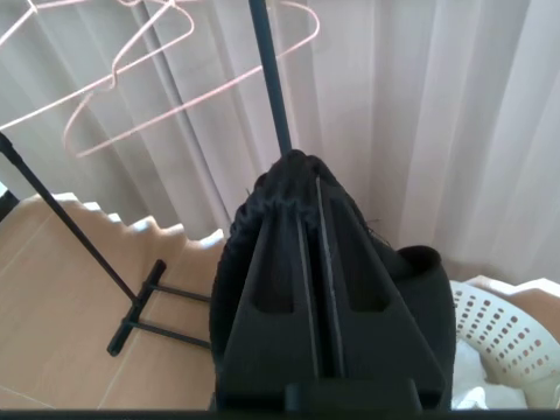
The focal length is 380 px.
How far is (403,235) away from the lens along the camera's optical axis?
123.9 cm

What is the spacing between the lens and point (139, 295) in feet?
4.895

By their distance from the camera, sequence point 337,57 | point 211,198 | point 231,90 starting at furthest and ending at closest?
point 211,198, point 231,90, point 337,57

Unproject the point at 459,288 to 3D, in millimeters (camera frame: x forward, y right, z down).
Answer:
(1013, 481, 211)

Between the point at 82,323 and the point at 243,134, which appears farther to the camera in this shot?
the point at 82,323

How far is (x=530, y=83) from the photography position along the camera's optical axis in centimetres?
76.5

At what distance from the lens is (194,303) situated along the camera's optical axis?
1.469 metres

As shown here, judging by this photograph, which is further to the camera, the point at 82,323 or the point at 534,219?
the point at 82,323

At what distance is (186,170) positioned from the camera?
136.2 centimetres

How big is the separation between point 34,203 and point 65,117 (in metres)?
0.954

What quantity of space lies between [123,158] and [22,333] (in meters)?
0.835

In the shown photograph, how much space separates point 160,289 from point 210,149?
2.178 ft

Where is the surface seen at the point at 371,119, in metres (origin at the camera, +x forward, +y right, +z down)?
(0.998, 0.242, -0.238)

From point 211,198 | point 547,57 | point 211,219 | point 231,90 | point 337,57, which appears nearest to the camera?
point 547,57

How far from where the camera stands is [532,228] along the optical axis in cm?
106.9

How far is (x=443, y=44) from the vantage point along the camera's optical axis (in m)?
0.773

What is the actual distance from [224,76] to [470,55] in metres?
0.591

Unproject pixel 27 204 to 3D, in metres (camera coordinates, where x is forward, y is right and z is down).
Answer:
(2.029, -1.365, -0.029)

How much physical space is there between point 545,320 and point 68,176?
1.936 metres

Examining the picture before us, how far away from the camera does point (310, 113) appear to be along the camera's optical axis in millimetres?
994

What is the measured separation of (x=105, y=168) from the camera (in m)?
1.510

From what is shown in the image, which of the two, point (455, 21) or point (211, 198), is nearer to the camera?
point (455, 21)

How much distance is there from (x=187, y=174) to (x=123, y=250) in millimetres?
591
